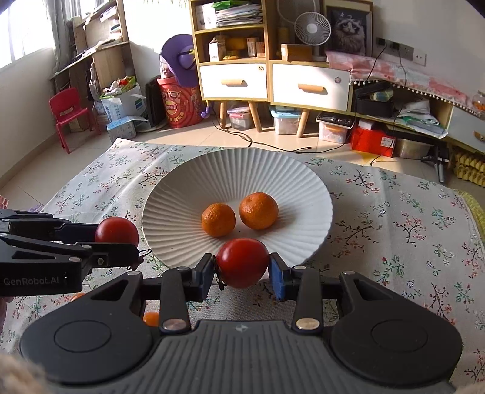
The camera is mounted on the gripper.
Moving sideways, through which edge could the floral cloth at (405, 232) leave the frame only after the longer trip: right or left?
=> left
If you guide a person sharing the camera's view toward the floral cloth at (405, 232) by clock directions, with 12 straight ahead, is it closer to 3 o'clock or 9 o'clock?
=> 3 o'clock
